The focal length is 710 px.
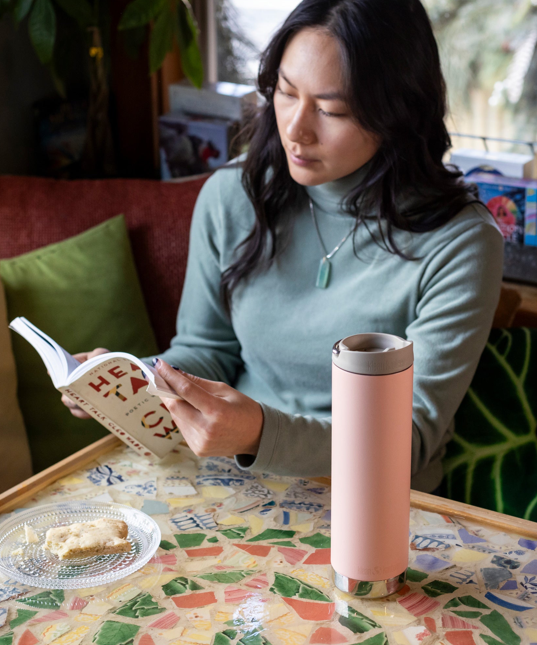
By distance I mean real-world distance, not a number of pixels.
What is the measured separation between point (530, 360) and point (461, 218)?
0.33 meters

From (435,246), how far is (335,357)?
512 millimetres

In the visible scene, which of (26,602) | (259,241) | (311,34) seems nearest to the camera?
(26,602)

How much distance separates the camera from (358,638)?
28.3 inches

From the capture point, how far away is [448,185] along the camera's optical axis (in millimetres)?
1183

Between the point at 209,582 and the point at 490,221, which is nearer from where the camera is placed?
the point at 209,582

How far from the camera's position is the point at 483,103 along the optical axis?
184cm

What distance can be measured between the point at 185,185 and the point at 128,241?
0.20m

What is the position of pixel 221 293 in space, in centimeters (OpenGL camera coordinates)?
(-9, 5, -135)

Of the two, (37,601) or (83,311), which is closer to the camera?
(37,601)

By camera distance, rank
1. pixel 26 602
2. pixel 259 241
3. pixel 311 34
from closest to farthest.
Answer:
pixel 26 602 → pixel 311 34 → pixel 259 241

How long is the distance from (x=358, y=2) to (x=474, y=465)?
2.58ft

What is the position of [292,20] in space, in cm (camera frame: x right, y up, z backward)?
(4, 47, -111)

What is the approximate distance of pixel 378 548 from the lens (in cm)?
74

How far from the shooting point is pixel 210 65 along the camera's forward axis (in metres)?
2.20

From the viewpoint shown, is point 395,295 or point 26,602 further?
point 395,295

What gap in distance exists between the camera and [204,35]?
2.17 meters

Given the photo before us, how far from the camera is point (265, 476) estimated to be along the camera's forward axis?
1.02 m

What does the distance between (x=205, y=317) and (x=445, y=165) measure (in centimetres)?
52

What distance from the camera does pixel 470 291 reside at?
110 cm

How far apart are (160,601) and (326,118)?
2.37ft

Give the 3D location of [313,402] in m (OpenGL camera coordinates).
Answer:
(0.08, -0.14, -1.25)

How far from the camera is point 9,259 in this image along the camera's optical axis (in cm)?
152
